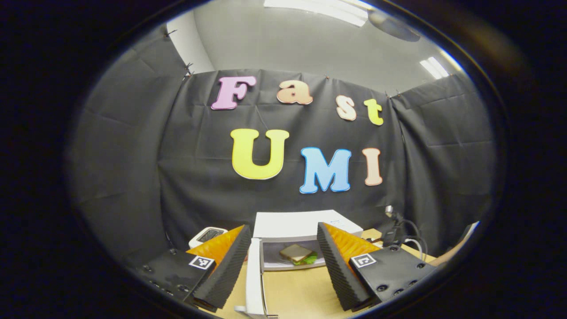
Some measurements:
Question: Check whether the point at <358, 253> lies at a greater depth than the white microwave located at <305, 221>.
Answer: No.

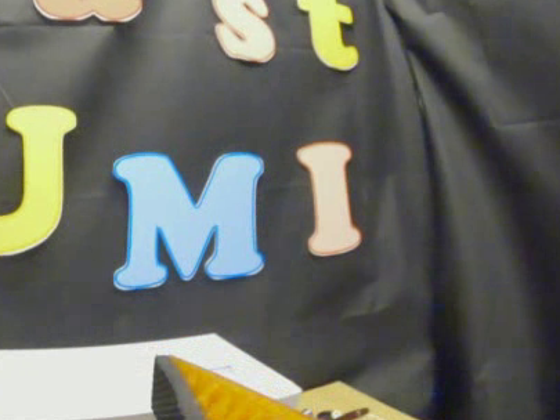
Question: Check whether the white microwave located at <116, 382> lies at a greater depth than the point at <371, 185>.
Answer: No.

